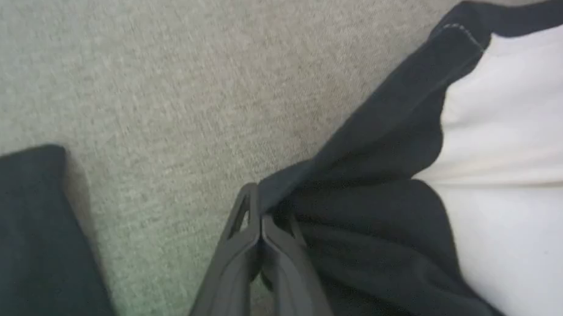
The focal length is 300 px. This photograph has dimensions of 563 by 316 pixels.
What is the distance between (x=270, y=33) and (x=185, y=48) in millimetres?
43

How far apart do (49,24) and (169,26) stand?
6.3cm

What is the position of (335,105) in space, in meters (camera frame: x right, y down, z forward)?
(0.025, -0.024, 0.140)

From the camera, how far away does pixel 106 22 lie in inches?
5.80

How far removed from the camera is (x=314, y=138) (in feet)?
0.43

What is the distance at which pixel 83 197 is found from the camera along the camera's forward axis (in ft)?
0.38

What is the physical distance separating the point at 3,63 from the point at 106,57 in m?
0.05

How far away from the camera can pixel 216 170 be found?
0.403 ft

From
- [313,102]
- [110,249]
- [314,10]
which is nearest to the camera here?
[110,249]

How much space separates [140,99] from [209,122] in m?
0.03

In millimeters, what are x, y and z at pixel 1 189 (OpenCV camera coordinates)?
(-108, 12, 110)

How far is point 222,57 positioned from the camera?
14.4 cm

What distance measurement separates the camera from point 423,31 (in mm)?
163

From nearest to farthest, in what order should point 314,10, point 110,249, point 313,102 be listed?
point 110,249
point 313,102
point 314,10

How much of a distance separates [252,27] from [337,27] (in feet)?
0.15

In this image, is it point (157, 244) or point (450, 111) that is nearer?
point (157, 244)

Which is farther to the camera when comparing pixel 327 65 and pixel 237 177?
pixel 327 65

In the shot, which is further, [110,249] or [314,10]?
[314,10]

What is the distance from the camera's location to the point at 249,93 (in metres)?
0.14

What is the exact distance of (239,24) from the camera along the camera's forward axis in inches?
6.04

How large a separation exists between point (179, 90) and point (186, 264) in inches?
2.94

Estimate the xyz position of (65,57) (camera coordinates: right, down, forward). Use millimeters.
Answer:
(-104, -48, 137)

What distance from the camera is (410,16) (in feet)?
0.55
